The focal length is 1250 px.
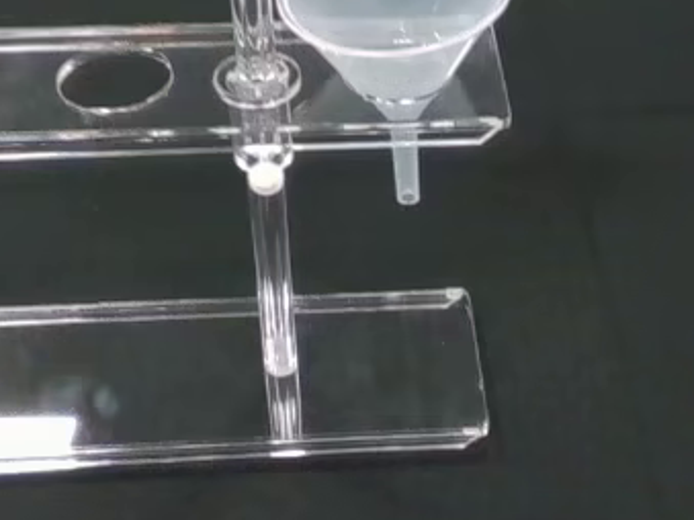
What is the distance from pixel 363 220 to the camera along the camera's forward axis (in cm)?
70.7

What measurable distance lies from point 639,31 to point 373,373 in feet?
1.169

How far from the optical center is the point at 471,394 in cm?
61.6

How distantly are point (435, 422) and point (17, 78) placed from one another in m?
0.251

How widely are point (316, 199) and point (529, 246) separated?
0.412 feet

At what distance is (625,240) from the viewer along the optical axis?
69.4 centimetres

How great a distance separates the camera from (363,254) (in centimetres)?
68.7

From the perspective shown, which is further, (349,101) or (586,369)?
(586,369)

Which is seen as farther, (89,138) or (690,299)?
(690,299)

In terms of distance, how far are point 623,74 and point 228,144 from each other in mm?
405

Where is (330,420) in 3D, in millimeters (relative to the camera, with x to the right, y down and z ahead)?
(-8, 77, 604)

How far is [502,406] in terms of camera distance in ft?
2.004

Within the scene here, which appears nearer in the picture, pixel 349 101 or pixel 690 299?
pixel 349 101

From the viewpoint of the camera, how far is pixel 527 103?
0.786 m

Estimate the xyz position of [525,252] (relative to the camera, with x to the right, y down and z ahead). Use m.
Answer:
(0.098, -0.004, 0.687)

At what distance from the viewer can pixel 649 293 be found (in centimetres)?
66.5

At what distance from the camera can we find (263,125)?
0.481 meters

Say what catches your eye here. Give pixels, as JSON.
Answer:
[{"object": "transparent funnel stand", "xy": [132, 394]}]
